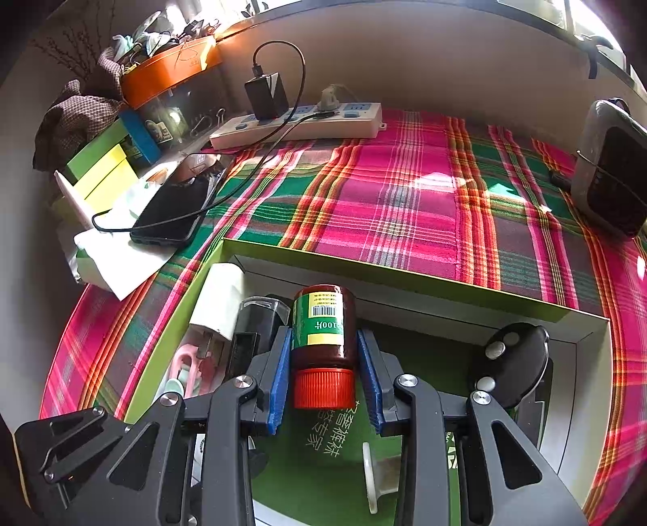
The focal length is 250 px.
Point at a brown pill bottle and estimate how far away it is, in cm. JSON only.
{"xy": [324, 333], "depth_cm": 10.3}
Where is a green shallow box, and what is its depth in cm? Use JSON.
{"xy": [428, 320], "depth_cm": 12.3}
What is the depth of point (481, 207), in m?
0.172
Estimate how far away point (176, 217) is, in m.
0.211
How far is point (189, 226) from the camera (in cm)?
20.7
